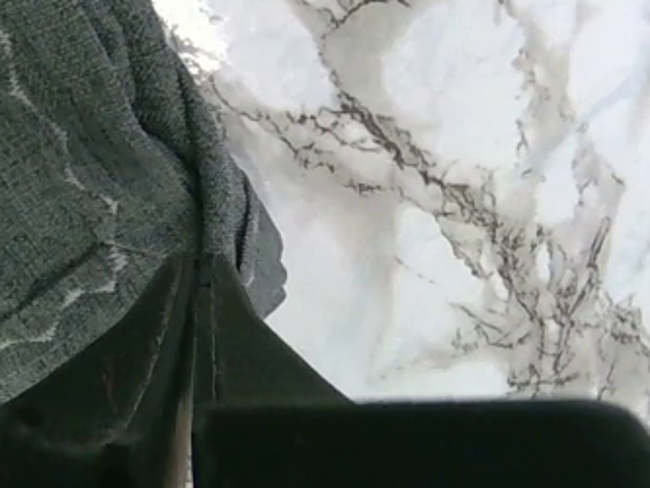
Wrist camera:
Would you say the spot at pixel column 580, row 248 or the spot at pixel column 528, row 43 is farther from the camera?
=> spot at pixel column 580, row 248
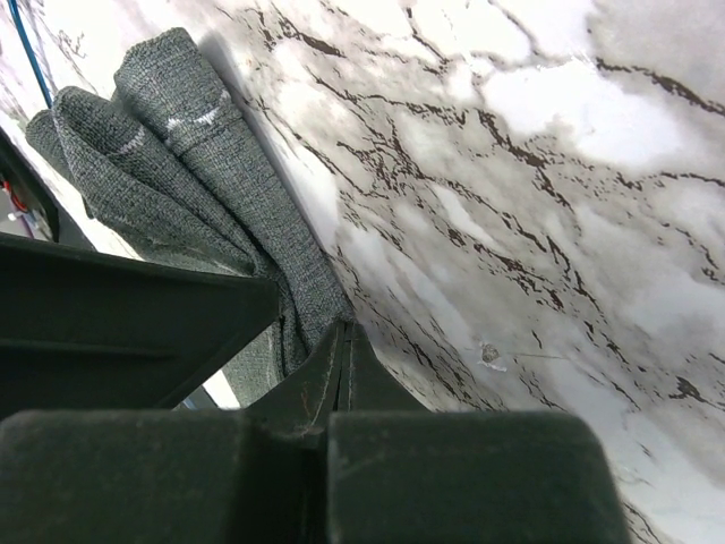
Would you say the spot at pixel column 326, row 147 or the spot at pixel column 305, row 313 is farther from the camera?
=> spot at pixel column 305, row 313
